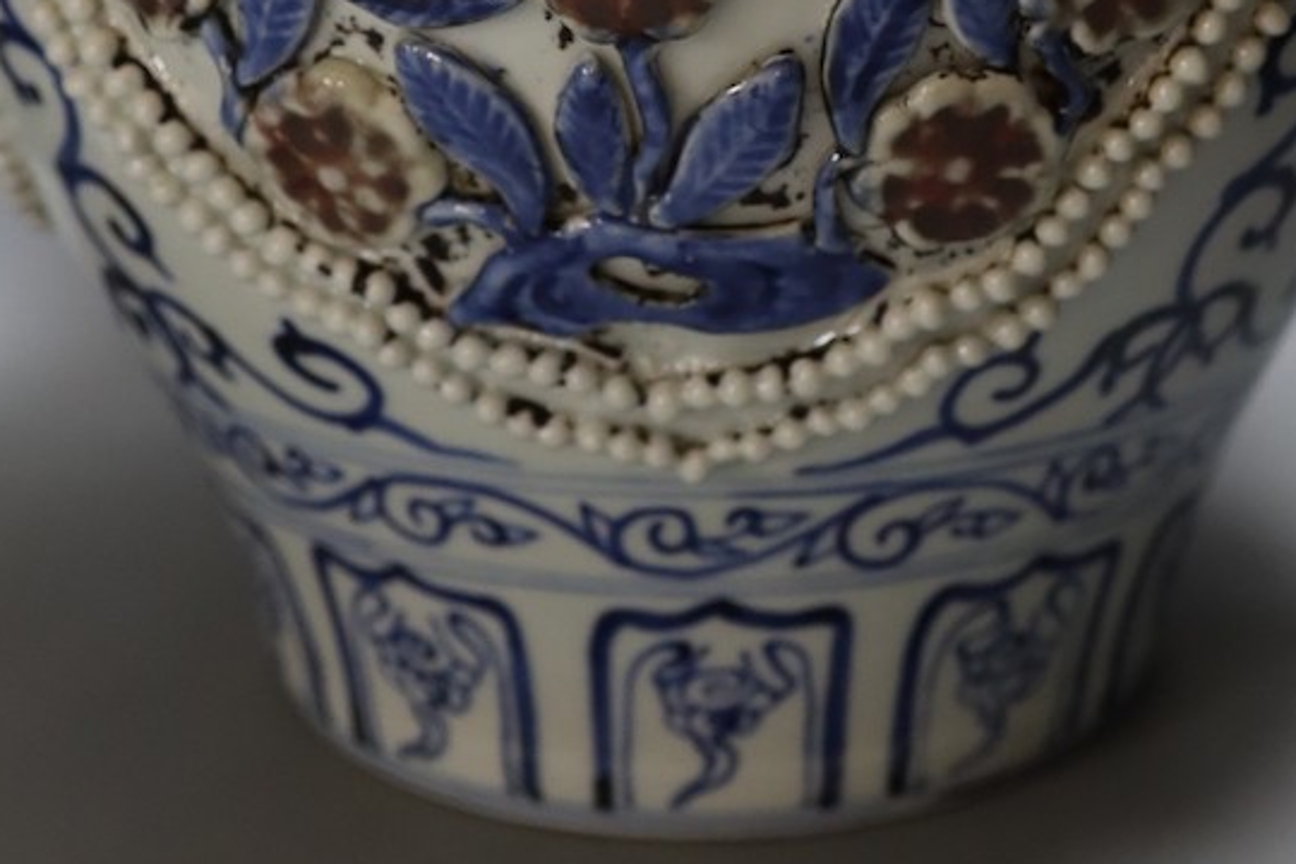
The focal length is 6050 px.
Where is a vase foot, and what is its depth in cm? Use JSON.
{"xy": [726, 649], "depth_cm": 103.0}
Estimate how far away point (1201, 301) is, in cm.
100.3
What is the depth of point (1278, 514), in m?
1.188
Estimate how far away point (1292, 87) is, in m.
0.985
